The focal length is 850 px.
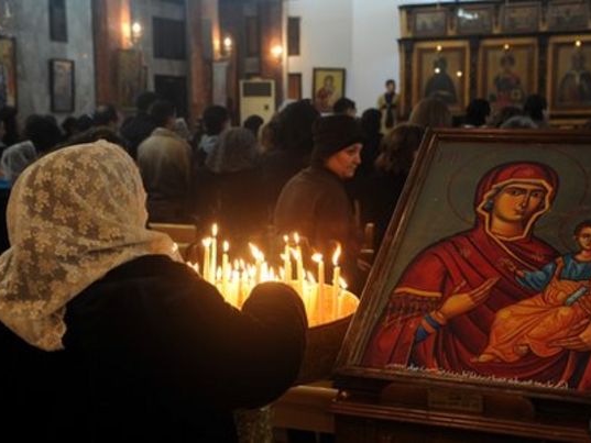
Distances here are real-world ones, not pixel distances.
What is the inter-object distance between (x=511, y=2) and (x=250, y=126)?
395 inches

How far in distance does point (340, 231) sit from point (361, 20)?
16505mm

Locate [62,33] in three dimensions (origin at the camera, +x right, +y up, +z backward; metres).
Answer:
(-3.85, 3.10, -14.14)

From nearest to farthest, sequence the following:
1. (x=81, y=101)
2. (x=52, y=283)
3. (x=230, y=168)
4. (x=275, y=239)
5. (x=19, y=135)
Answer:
(x=52, y=283), (x=275, y=239), (x=230, y=168), (x=19, y=135), (x=81, y=101)

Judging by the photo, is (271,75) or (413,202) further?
(271,75)

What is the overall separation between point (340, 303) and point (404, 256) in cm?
33

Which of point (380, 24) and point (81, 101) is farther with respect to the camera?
point (380, 24)

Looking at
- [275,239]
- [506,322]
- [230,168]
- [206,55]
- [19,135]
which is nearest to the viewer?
[506,322]

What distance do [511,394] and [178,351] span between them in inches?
30.0

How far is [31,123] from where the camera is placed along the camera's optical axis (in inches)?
233

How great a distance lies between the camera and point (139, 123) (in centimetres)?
720

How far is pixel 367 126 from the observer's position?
279 inches

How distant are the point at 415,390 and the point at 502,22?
15279 millimetres

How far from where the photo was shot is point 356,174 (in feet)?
19.2

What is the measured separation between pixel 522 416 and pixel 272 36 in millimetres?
19094

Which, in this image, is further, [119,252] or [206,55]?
[206,55]

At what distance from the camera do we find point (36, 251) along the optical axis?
68.5 inches

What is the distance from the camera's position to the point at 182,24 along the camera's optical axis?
18.7 meters

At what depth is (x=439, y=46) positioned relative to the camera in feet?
54.8

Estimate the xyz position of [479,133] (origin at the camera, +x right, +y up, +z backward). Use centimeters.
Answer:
(54, 26, -247)

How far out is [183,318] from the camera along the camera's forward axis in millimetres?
1734

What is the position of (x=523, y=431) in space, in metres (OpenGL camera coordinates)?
(0.52, -0.48, -1.95)

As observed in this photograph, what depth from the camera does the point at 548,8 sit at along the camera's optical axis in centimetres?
1604
